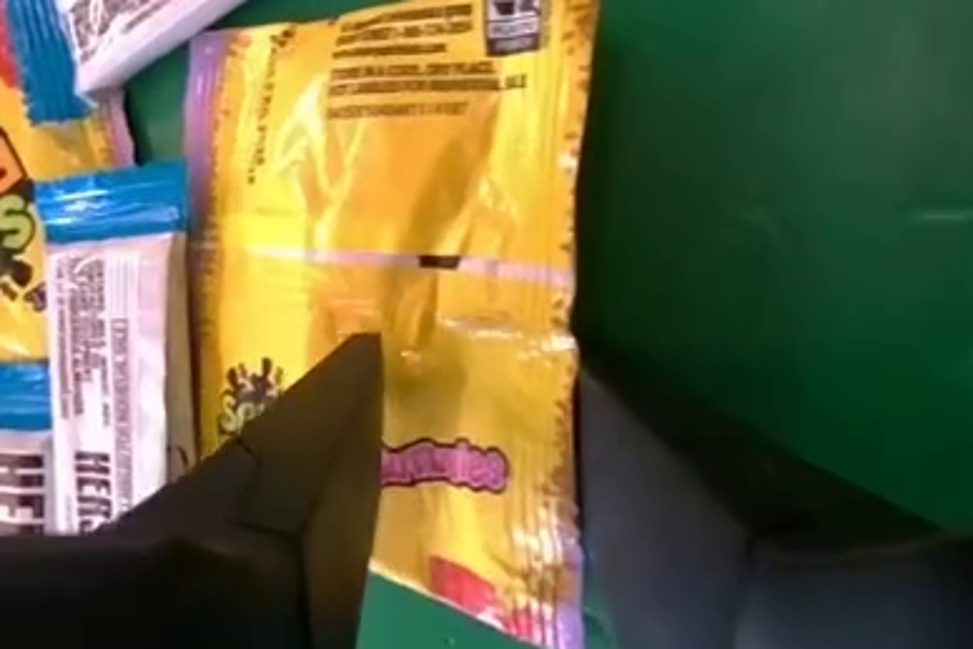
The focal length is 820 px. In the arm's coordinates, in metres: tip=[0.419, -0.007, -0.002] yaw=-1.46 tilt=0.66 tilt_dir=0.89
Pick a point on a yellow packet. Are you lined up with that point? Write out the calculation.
Yellow packet: at (382, 186)
Spot straight below the gripper: (482, 375)
Offset right in the picture ≈ -0.007 m
Offset up in the picture ≈ 0.024 m
Picture right, in the arm's axes = (cos(yaw), sin(yaw)) = (cos(-1.46), sin(-1.46)) = (0.111, -0.994)
Picture up, in the arm's axes = (-sin(yaw), cos(yaw)) = (0.994, 0.111)
Move = offset right × picture right + offset up × picture up = -0.007 × (0.111, -0.994) + 0.024 × (0.994, 0.111) = (0.023, 0.010) m
Goal = tip + move = (0.419, -0.007) + (0.023, 0.010) = (0.442, 0.003) m
Distance to move = √(0.023² + 0.010²) = 0.025 m
Lined up (within 0.02 m)? 0.025 ≥ 0.02, so no
